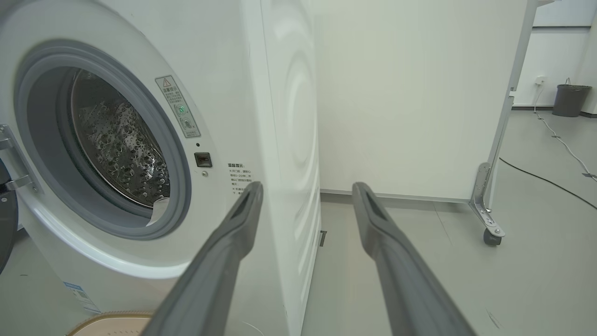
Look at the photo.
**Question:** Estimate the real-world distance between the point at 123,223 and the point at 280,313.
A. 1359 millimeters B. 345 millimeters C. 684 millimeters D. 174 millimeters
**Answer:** B

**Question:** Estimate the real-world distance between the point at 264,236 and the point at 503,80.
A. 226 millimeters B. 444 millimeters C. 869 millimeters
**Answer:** C

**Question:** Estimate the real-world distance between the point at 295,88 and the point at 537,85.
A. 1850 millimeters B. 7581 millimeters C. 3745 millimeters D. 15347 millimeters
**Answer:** C

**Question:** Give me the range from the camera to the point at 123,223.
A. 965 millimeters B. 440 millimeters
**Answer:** B

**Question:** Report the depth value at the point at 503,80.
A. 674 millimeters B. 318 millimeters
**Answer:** A

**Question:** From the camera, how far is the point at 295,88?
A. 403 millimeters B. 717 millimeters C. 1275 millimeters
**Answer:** A

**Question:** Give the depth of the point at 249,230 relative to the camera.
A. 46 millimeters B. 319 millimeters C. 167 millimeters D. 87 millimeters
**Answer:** D

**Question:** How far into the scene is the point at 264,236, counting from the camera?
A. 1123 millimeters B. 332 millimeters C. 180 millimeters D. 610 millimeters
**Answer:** B

